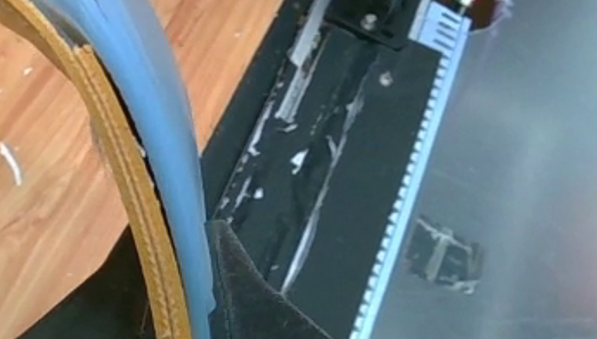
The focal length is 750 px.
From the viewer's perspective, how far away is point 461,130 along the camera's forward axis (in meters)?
0.62

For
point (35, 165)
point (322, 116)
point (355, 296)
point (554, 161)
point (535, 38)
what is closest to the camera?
point (35, 165)

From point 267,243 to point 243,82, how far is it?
0.418 feet

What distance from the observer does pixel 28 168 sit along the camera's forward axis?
1.587 ft

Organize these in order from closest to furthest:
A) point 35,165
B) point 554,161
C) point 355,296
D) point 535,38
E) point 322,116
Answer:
1. point 35,165
2. point 355,296
3. point 322,116
4. point 554,161
5. point 535,38

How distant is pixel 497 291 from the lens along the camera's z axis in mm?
572

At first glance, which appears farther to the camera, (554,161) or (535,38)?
(535,38)

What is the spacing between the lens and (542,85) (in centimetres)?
67.0

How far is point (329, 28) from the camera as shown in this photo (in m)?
0.62

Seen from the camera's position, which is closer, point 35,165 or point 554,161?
point 35,165

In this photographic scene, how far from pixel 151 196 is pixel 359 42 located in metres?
0.55

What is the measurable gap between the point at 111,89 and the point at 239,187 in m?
0.45

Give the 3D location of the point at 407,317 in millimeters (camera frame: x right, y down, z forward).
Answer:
(73, 102, 538)

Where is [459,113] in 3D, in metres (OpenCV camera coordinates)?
(0.127, -0.046, 0.626)

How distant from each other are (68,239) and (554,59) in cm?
45.0

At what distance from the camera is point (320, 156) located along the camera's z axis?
1.853 feet

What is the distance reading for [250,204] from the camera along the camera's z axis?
53.2 cm

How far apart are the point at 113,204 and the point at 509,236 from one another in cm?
30.1

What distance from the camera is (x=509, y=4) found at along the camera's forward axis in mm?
696

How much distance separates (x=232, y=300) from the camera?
10.1cm

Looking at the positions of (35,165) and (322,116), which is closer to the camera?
(35,165)

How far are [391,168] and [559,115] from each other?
0.575 feet

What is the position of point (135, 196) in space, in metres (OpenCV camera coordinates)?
(-0.020, 0.003, 0.088)
